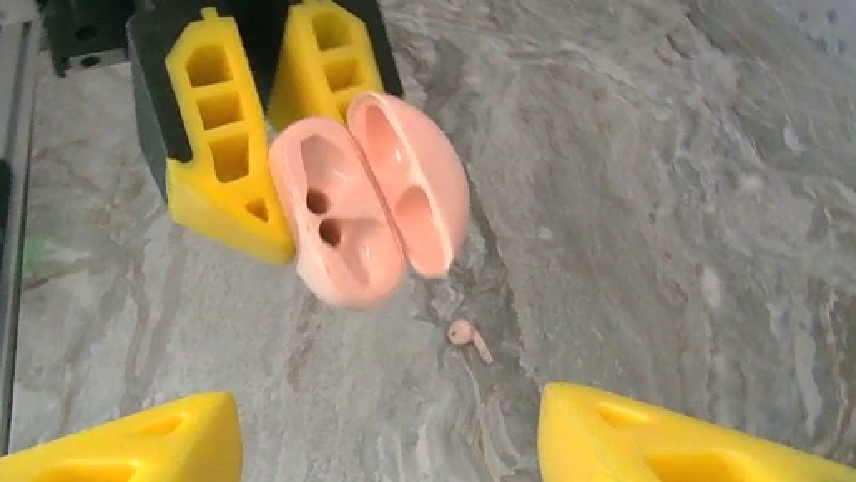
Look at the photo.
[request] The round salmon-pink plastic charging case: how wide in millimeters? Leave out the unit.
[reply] 43
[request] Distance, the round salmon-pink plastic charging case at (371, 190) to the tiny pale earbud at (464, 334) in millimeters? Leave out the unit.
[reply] 270
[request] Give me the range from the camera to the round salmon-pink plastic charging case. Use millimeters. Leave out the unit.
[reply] 161
